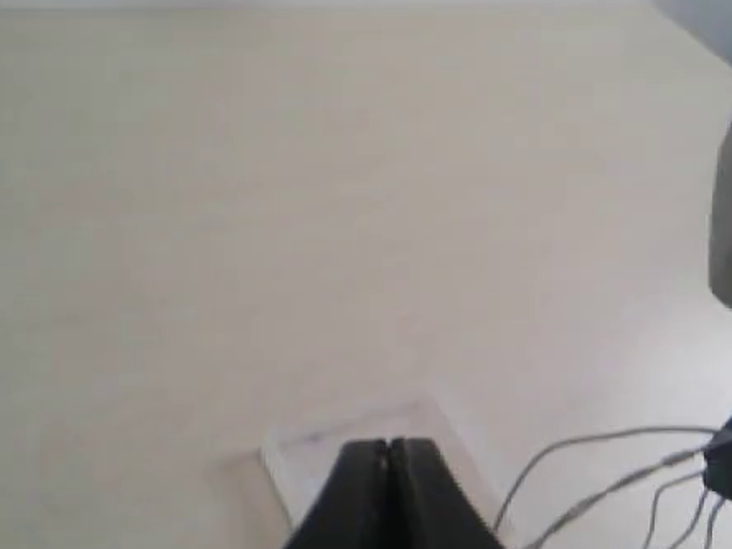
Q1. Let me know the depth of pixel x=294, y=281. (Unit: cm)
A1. Approx. 48.4 centimetres.

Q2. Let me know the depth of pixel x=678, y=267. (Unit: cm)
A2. Approx. 61.8 centimetres.

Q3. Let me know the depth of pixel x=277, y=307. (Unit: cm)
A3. Approx. 46.5 centimetres.

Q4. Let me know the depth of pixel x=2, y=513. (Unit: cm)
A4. Approx. 33.9 centimetres.

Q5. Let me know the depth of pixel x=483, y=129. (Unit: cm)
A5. Approx. 67.4 centimetres.

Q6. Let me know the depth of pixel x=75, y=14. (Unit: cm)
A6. Approx. 61.0 centimetres.

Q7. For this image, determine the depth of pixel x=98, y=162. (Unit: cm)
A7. Approx. 50.6 centimetres.

